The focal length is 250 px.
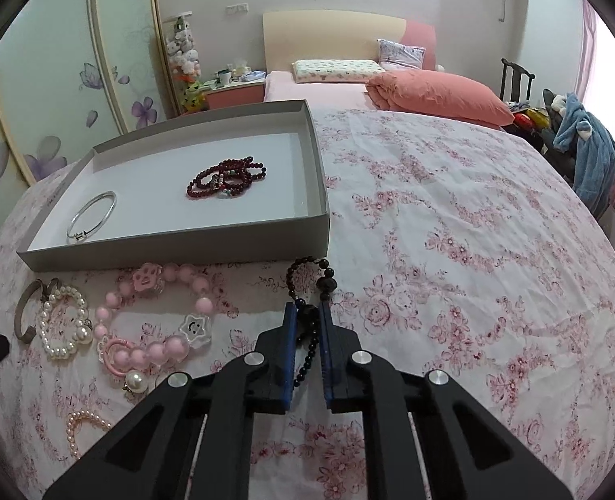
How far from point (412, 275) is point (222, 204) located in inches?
5.85

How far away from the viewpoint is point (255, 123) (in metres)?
0.27

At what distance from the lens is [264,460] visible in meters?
0.08

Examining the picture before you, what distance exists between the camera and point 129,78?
3.396ft

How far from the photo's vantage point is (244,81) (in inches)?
60.20

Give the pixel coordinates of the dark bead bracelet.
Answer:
[308, 275]

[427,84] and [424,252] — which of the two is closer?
[424,252]

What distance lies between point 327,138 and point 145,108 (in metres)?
1.86

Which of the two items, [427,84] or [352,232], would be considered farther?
[427,84]

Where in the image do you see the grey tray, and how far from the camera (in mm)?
(179, 250), 135 mm

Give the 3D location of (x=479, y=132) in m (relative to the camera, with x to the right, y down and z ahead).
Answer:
(0.282, -0.191, 0.302)

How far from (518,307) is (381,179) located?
153mm

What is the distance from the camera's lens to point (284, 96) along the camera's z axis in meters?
1.23

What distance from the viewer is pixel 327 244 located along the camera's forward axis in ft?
0.47

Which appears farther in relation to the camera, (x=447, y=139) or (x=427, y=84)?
(x=427, y=84)

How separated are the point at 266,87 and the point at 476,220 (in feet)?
5.64

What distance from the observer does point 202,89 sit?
1.48m

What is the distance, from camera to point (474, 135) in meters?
0.29

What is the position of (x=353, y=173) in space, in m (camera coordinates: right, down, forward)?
(0.041, -0.067, 0.210)
